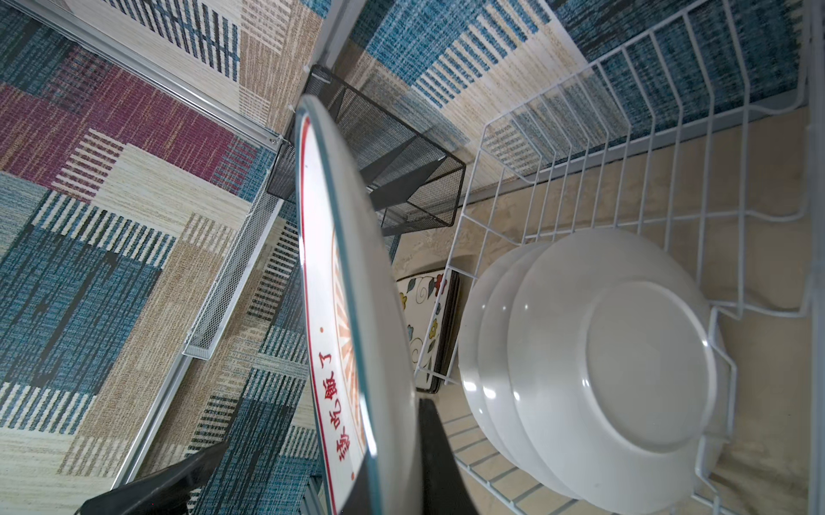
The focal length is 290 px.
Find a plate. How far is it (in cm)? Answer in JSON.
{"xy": [617, 374], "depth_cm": 20.5}
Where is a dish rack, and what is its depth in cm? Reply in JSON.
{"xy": [574, 131], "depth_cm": 43.1}
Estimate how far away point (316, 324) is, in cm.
20.2
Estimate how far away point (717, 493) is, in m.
0.22
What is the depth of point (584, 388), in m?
0.20
